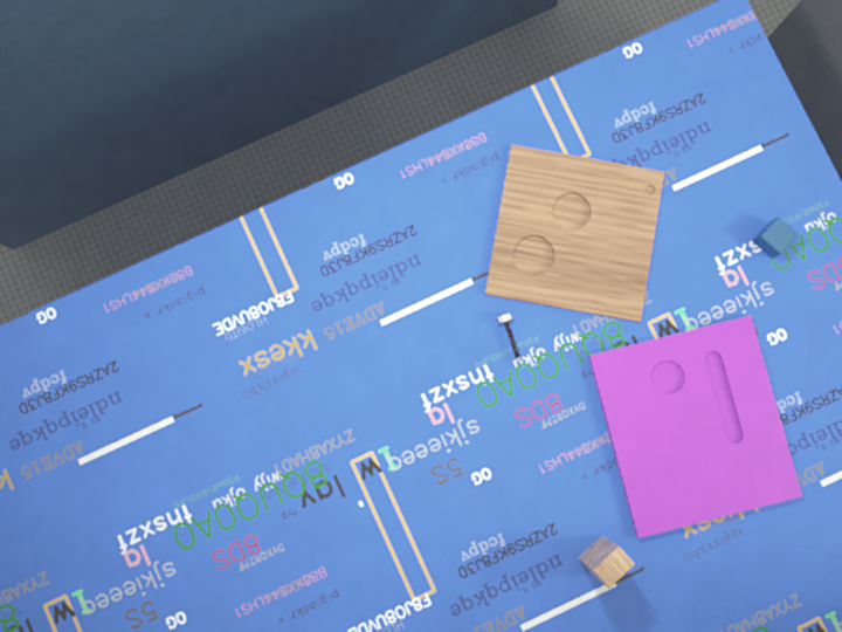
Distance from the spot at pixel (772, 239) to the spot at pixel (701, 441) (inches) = 9.9in
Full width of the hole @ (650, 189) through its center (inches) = 0.5in
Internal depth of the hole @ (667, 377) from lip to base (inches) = 0.2in
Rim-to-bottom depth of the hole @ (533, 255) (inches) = 0.3in
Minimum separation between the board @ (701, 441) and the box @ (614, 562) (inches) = 1.1in
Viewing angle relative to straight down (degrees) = 6°
